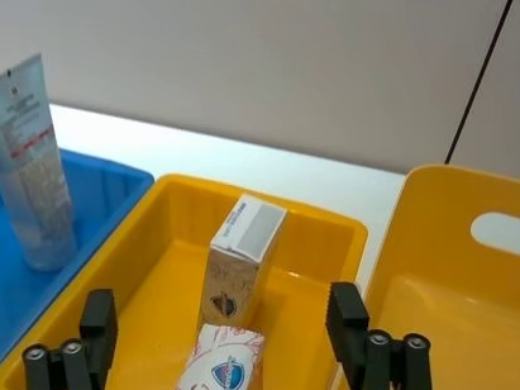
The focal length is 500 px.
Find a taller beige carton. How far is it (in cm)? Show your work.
Location: (232, 258)
Endpoints: (209, 250), (258, 270)
Size in pixels = √((258 − 209)² + (270 − 250)²) = 53 px
Physical size ≈ 3.4 cm
Depth = focal length × physical size ÷ size in pixels = 500 × 3.4 ÷ 53 = 32.1 cm
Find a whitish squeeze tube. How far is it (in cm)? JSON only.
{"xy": [29, 165], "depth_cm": 35.0}
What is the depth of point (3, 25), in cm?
61.8
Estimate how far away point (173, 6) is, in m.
0.526
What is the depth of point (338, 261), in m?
0.418
